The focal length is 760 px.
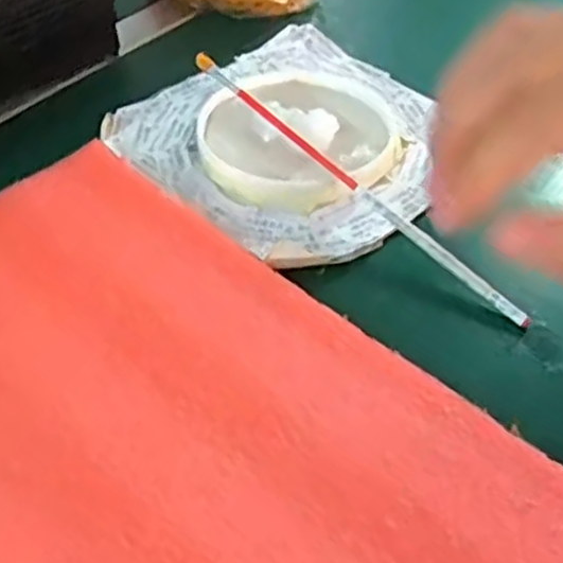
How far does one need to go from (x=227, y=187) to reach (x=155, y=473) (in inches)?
7.26

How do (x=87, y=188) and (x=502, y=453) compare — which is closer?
(x=502, y=453)

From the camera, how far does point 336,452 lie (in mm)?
320

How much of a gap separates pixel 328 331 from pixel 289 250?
5.4 centimetres

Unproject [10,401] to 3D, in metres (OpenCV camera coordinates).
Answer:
(-0.120, 0.052, 0.332)

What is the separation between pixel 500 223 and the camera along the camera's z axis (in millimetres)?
225

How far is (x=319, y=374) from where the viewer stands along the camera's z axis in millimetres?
344

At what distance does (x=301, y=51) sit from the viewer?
54.4 centimetres

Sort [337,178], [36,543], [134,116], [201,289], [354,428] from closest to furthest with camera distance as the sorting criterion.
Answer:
[36,543] < [354,428] < [201,289] < [337,178] < [134,116]

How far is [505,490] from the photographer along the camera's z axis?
0.305m

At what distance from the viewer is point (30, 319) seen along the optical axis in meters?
0.360

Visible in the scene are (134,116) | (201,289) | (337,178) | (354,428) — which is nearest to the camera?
(354,428)

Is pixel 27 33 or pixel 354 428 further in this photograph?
pixel 27 33

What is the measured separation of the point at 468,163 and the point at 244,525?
0.162 meters

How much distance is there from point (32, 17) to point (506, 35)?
1.205 feet

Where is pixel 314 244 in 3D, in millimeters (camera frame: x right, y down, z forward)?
(17, -21, 415)

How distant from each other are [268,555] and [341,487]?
4.0cm

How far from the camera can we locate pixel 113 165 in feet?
1.464

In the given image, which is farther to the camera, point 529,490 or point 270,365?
point 270,365

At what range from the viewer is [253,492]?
306mm

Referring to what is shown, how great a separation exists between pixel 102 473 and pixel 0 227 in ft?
0.528

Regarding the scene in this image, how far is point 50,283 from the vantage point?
0.376 meters

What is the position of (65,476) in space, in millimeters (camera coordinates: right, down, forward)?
(-89, 79, 310)
